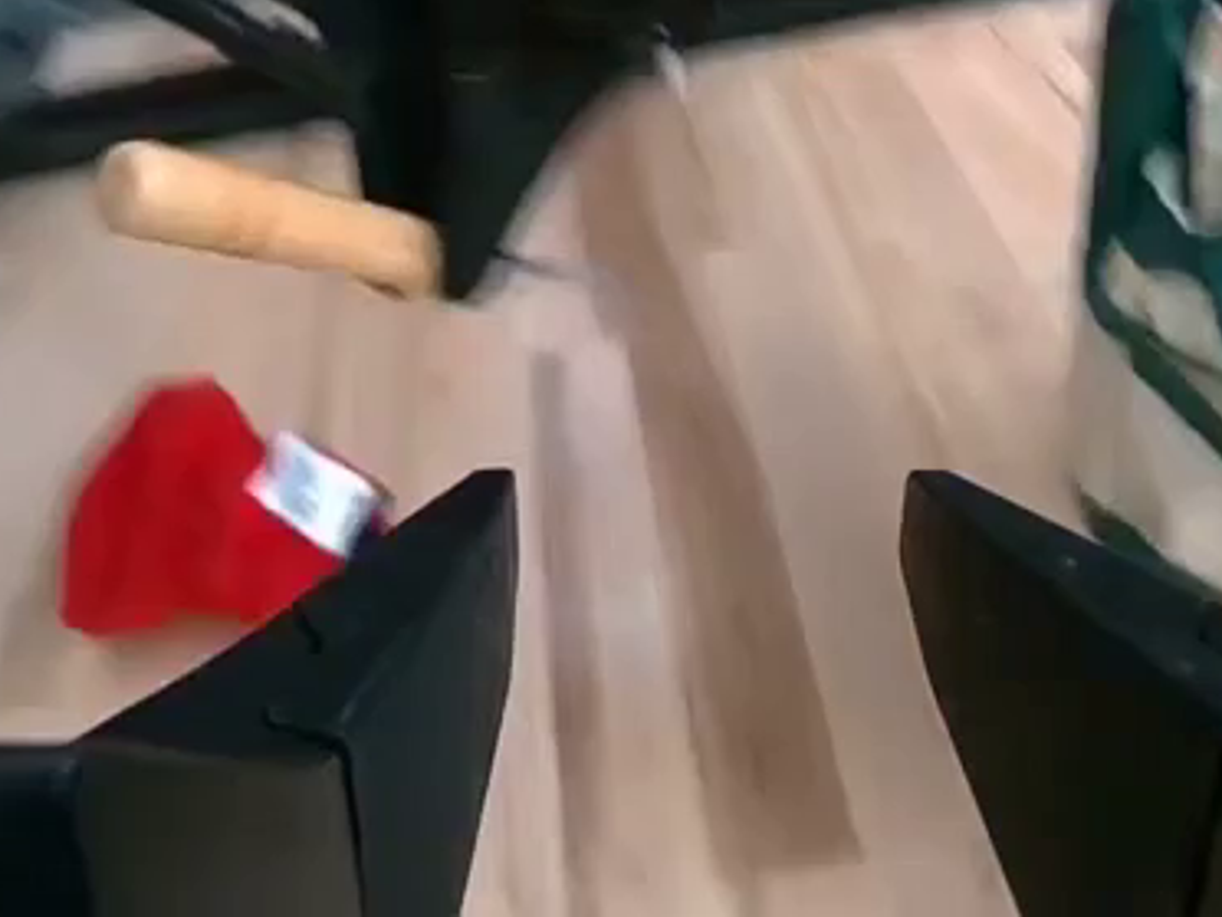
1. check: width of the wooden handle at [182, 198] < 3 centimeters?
Yes
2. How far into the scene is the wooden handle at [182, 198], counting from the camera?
It's 18.8 centimeters away.
